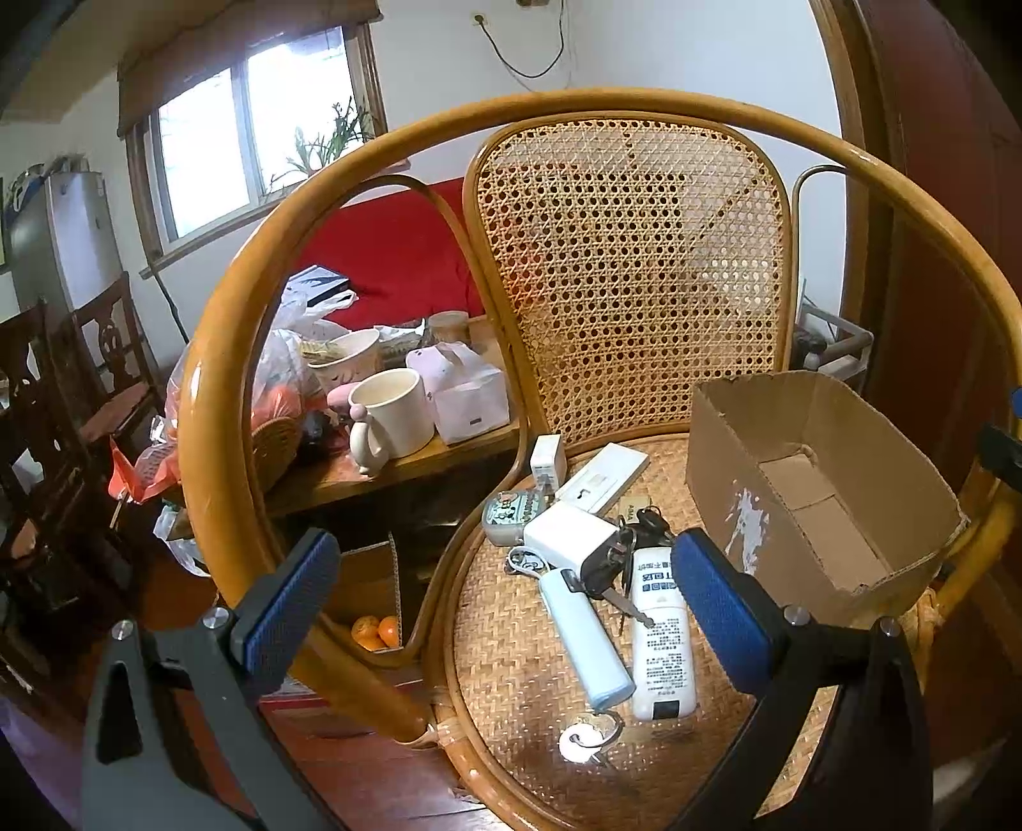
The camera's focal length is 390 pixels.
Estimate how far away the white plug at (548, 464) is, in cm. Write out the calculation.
True span ~ 6.4 cm
Endpoints: (548, 434), (548, 497)
Span in pixels = 497 - 434 = 63 px
Depth = focal length * true span / span in pixels = 390 * 6.4 / 63 = 39.6 cm
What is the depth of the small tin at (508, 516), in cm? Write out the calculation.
True span ~ 6.1 cm
Endpoints: (490, 541), (528, 489)
Span in pixels = sqrt((528 - 490)**2 + (541 - 489)**2) = 64 px
Depth = focal length * true span / span in pixels = 390 * 6.1 / 64 = 37.2 cm
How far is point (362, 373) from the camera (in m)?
0.64
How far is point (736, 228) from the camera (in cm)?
35.3
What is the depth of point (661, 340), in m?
0.41
